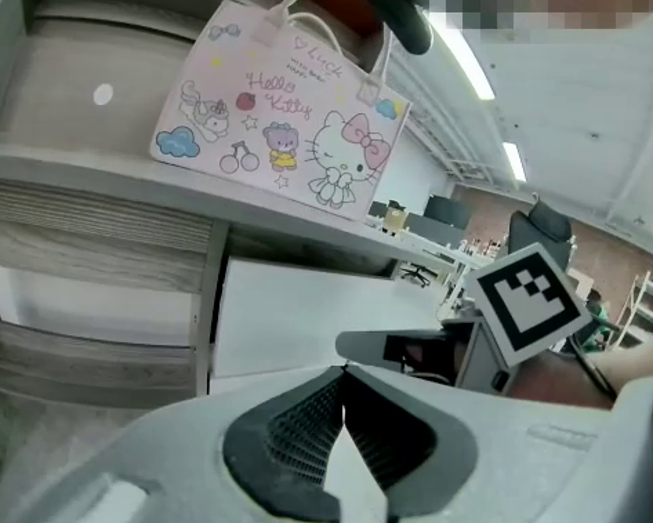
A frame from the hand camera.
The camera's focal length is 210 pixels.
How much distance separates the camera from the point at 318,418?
0.08 m

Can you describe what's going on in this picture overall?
A dark gripper points toward wood-grain shelving in what looks like an office or workshop, with a pale pink Hello Kitty bag resting on a shelf. A square black-and-white marker is visible on the right. Behind it are desks, chairs and bright strip lights on a white ceiling.

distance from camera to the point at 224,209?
0.10 m

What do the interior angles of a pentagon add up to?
540 degrees.

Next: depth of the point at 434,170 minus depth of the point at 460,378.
4.16 m

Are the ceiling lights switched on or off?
Switched on.

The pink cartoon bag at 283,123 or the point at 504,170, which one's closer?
the pink cartoon bag at 283,123

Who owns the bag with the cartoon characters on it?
I can't tell from the photo who owns it.

